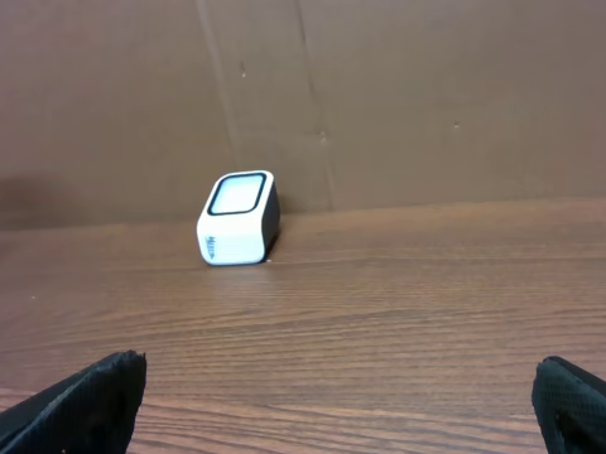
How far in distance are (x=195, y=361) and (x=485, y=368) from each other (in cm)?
25.6

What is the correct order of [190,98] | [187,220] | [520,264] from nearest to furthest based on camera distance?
[520,264] → [190,98] → [187,220]

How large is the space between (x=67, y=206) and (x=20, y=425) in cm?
84.8

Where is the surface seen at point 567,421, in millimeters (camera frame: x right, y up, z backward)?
(53, -39, -77)

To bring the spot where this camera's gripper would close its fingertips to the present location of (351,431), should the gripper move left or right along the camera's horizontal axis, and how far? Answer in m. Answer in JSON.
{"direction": "right", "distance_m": 0.026}

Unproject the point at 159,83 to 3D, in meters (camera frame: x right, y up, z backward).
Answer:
(-0.216, 0.218, -0.641)

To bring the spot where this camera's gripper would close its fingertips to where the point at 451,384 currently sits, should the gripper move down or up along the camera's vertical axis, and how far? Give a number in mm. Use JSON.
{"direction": "down", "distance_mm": 86}

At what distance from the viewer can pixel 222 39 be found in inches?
22.93

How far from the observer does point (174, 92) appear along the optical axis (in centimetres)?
64.0

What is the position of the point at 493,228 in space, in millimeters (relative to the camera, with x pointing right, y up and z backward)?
(243, -2, -503)

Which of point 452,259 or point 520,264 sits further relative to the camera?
point 452,259

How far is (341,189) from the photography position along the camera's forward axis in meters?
0.634

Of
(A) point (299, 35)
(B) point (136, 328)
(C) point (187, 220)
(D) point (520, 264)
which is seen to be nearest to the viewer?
(D) point (520, 264)

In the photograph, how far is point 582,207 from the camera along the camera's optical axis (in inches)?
20.03

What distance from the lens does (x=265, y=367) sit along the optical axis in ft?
1.193

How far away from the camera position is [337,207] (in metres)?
0.650

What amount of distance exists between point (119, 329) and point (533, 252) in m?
0.467

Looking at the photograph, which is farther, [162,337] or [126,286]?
[126,286]

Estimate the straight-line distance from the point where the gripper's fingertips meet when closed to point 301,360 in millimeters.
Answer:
282

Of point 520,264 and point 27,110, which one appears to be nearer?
point 520,264

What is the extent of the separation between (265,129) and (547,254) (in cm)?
41.9

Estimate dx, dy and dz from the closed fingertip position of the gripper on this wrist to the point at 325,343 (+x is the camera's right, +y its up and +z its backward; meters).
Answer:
(0.013, -0.073, -0.282)

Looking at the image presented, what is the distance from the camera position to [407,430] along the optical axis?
0.914 feet

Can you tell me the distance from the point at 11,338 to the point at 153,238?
23.7 centimetres

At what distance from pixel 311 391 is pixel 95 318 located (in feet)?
0.983

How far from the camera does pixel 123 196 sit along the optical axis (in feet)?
2.497

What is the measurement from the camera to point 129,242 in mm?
690
